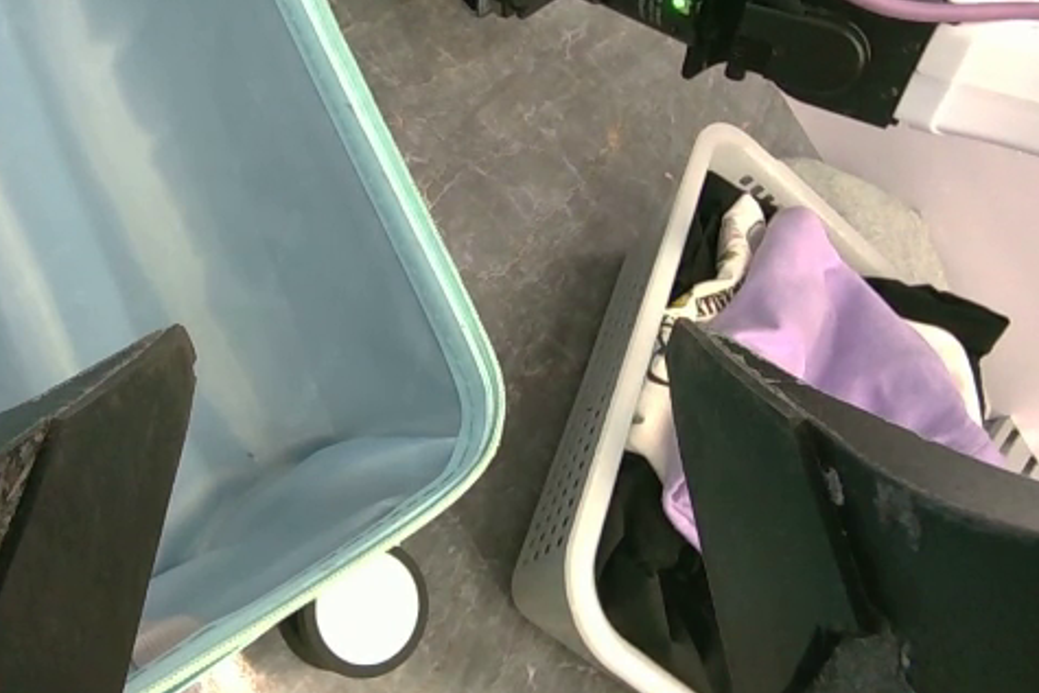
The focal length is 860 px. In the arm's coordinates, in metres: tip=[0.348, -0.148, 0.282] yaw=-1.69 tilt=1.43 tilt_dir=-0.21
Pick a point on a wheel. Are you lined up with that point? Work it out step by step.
Wheel: pixel (362, 613)
Going straight down, the gripper lands at: (114, 567)
Offset right in the image: about 0.093 m
Offset up in the image: about -0.015 m
Image right, in the arm's axes = (cos(yaw), sin(yaw)) = (cos(-1.69), sin(-1.69)) = (-0.119, -0.993)
Image up, in the arm's axes = (-sin(yaw), cos(yaw)) = (0.993, -0.119)
Move = offset right * image right + offset up * image up = 0.093 * (-0.119, -0.993) + (-0.015) * (0.993, -0.119) = (-0.026, -0.091) m
Target = tip + move = (0.348, -0.148) + (-0.026, -0.091) = (0.322, -0.239) m
Length of the move = sqrt((-0.026)^2 + (-0.091)^2) = 0.095 m
Lined up (within 0.02 m)? 0.095 >= 0.02, so no
